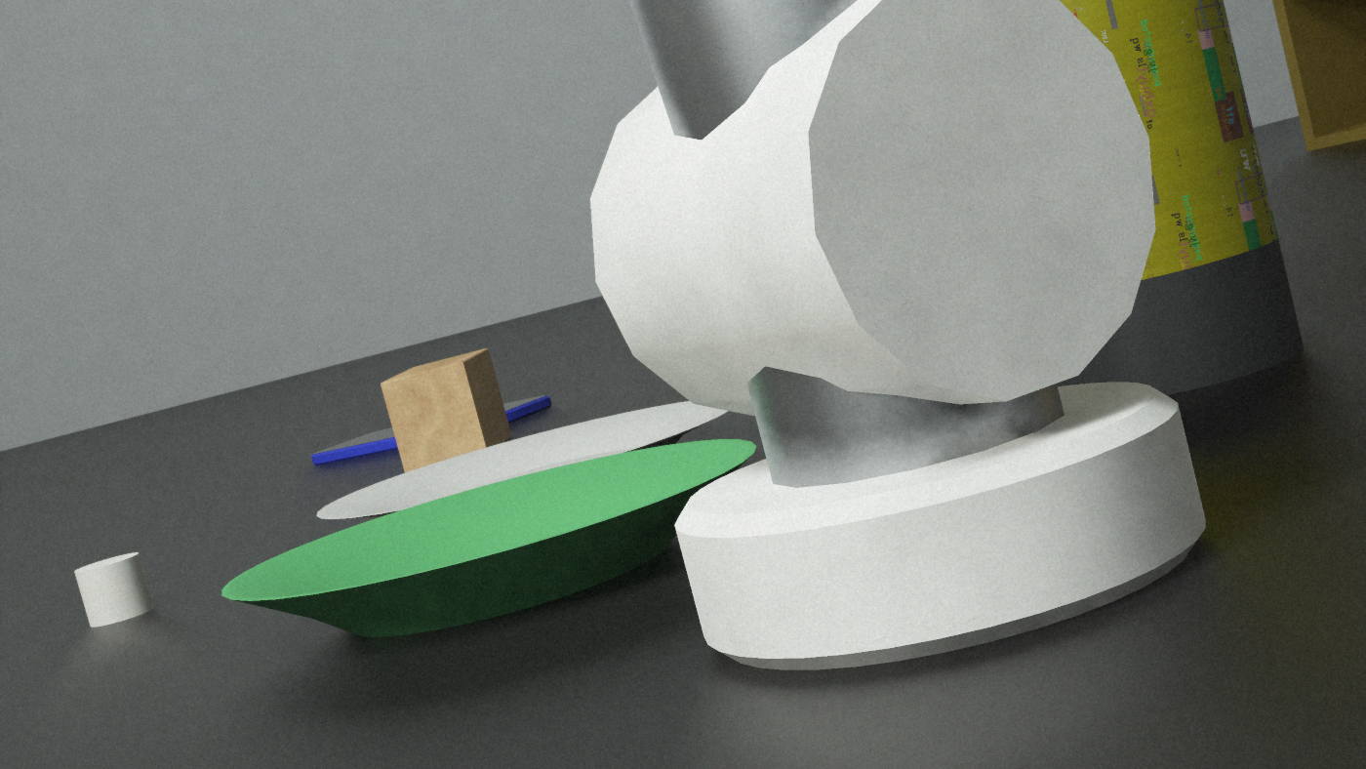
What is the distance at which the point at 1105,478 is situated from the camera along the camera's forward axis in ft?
1.301

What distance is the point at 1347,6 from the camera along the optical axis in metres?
2.092

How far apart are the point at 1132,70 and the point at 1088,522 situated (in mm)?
288

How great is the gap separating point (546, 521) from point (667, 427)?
19.8 cm

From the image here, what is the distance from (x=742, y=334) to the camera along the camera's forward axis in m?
0.419

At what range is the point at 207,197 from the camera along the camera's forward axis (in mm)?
3438

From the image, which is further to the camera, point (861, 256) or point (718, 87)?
point (718, 87)

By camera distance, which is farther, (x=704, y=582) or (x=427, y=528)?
(x=427, y=528)

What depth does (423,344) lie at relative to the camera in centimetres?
332.4

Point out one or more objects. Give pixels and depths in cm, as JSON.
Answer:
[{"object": "cylinder", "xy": [114, 589], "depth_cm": 77.1}]

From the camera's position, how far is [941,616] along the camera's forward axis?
390 mm

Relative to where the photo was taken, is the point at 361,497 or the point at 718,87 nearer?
the point at 718,87

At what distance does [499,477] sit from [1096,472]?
527 mm

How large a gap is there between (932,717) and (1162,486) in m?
0.088

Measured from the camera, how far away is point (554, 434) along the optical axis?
0.925 meters

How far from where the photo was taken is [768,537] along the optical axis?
0.403 m

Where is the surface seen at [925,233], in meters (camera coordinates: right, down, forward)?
(0.049, -0.030, 0.390)

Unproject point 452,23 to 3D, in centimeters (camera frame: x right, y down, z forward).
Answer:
(-40.4, -63.1, 337.9)
